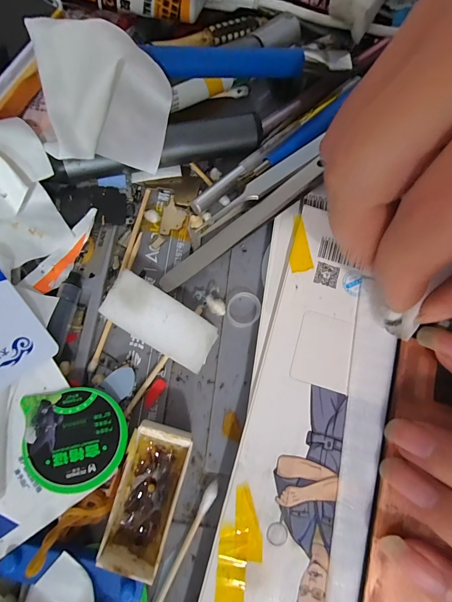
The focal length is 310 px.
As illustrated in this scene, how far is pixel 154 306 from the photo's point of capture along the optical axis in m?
0.12

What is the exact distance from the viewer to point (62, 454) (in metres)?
0.11

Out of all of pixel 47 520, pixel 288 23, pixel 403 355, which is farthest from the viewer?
pixel 288 23

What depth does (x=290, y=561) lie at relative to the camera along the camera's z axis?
0.11 metres

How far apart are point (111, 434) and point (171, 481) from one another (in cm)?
2.9

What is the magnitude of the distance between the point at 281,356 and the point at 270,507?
0.06 metres

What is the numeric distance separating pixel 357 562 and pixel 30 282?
170 mm

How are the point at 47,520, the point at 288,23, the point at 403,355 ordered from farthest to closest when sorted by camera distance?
the point at 288,23
the point at 403,355
the point at 47,520

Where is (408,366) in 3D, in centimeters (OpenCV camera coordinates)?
(7.5, 2.8, 13.1)

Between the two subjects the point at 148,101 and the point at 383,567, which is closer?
the point at 383,567

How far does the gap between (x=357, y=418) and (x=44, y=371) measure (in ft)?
0.41

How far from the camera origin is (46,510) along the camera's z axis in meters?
0.10

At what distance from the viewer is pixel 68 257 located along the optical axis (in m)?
0.14

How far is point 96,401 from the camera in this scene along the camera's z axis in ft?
0.38

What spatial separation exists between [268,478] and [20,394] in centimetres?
10.1

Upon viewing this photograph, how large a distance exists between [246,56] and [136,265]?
4.32 inches

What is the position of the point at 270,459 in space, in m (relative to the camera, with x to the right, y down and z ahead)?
(0.017, 0.062, 0.117)

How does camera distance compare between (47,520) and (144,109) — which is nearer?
(47,520)

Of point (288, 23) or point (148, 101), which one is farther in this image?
point (288, 23)

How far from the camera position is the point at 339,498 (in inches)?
4.55

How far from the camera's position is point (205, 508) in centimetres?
11.6

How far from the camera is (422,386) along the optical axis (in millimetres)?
129

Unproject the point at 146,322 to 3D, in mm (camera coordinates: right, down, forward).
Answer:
(-32, 9, 120)
